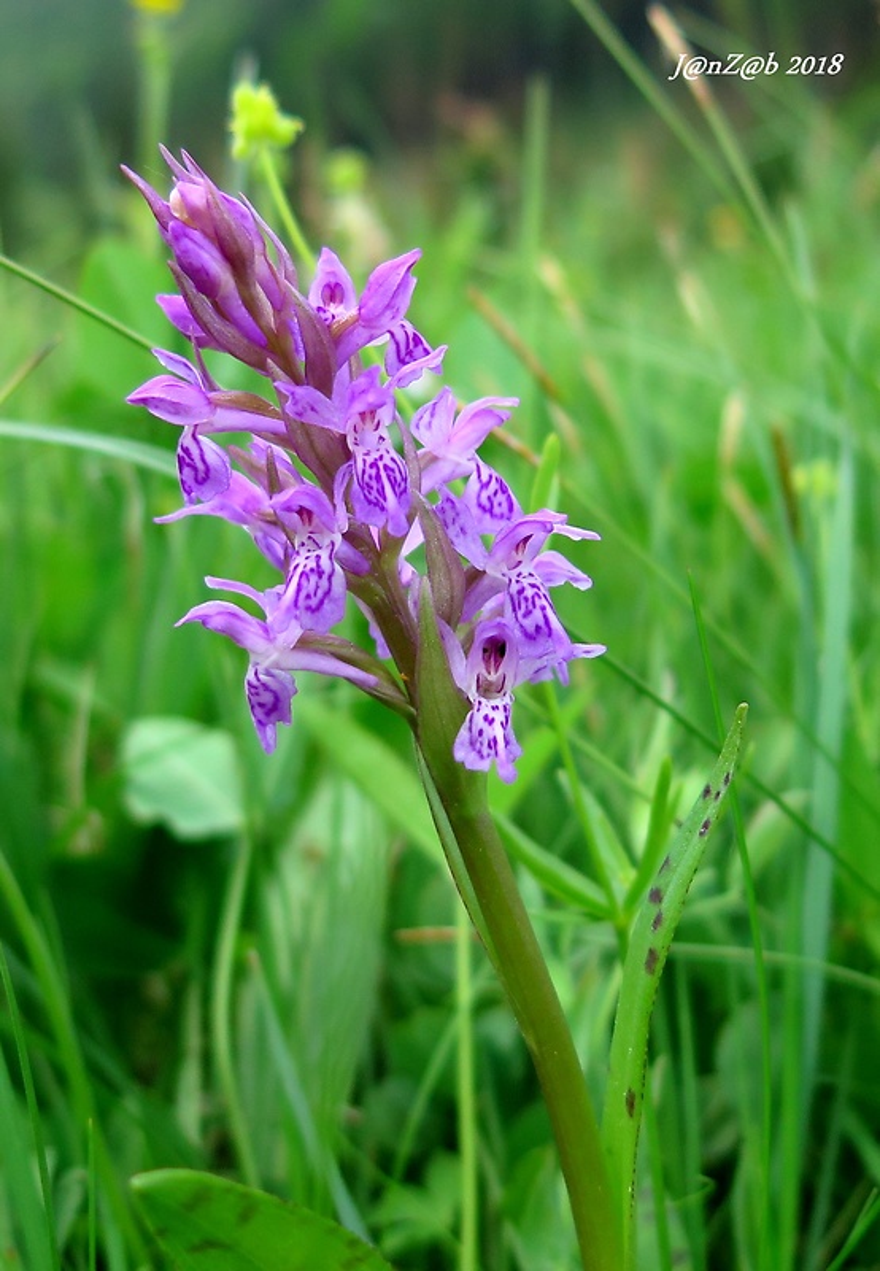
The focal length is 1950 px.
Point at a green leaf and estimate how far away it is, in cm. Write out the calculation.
Pixel: (650, 968)
Endpoints: (626, 1225), (741, 706)
Apparent size = √((741 - 626)² + (1225 - 706)²) = 532 px
True size ≈ 5.2 cm
Depth = focal length · true size / apparent size = 1950 · 5.2 / 532 = 19.1 cm
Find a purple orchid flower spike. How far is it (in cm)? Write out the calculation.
Pixel: (348, 480)
Endpoints: (167, 156), (515, 757)
Apparent size = √((515 - 167)² + (757 - 156)²) = 694 px
True size ≈ 7.2 cm
Depth = focal length · true size / apparent size = 1950 · 7.2 / 694 = 20.2 cm
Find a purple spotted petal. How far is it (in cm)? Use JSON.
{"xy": [312, 593], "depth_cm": 19.4}
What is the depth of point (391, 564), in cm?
20.2
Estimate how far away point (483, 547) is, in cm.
21.3
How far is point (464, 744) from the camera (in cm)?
19.1
